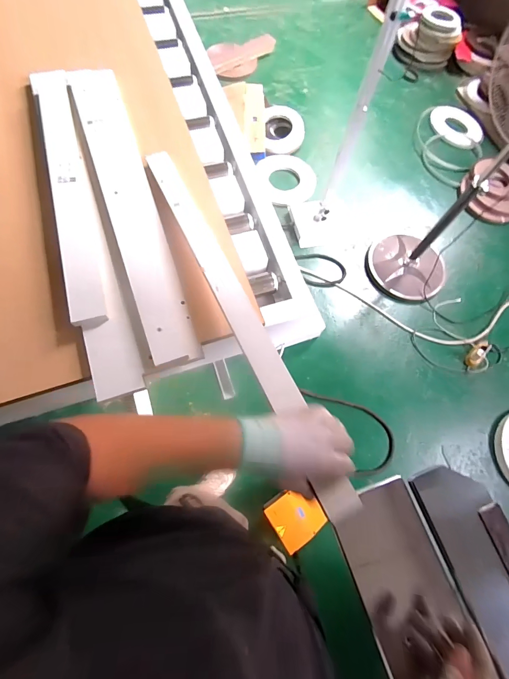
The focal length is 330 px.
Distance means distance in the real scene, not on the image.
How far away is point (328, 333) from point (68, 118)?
1311 mm

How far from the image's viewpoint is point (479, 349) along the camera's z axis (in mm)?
1631

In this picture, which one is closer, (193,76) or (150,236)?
(150,236)

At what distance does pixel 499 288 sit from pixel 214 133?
1.70 meters

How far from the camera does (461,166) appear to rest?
6.657ft

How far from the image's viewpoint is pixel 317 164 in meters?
2.05

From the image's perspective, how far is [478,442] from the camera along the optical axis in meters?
1.52

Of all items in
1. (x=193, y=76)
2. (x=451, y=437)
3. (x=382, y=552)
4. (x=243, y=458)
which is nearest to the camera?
(x=243, y=458)

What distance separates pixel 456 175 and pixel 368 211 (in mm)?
547

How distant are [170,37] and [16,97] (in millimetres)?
478

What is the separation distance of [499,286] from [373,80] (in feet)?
4.10

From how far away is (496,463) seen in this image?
1533mm

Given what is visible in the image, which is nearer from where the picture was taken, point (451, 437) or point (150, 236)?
point (150, 236)

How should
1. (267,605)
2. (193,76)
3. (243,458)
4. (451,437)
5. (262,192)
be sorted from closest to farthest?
(267,605) < (243,458) < (193,76) < (451,437) < (262,192)

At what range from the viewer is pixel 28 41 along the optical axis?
0.90 metres

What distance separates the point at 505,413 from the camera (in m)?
1.53

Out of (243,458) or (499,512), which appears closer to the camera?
(243,458)

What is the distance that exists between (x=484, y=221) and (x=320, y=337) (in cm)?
124.3

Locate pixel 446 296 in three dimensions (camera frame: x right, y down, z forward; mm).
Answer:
(1055, -237, 1803)

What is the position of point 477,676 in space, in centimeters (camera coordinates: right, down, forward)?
(25.5, 38.5, 37.6)

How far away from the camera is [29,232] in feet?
2.19

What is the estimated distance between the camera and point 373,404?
5.303 ft

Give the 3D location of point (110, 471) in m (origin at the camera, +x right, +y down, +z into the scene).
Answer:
(-0.143, 0.130, 0.324)
